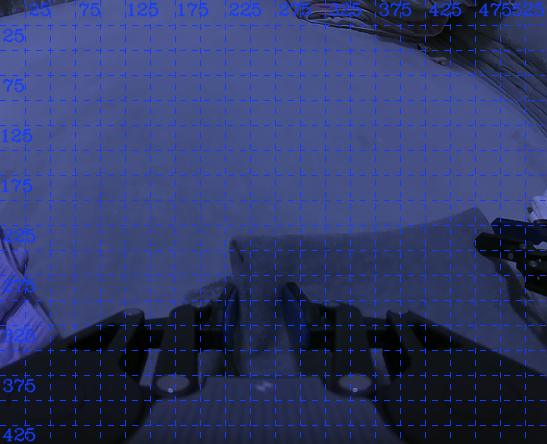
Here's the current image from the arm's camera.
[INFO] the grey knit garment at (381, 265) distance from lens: 19.7 cm
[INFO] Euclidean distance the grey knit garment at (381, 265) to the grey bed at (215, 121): 23.7 cm
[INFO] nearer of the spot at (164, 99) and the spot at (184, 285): the spot at (184, 285)
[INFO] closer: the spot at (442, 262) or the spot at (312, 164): the spot at (442, 262)
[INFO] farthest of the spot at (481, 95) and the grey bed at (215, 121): the spot at (481, 95)
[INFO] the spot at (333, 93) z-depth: 42.1 cm
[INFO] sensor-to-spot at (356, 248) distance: 20.2 cm
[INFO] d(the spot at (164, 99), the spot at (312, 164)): 20.4 cm
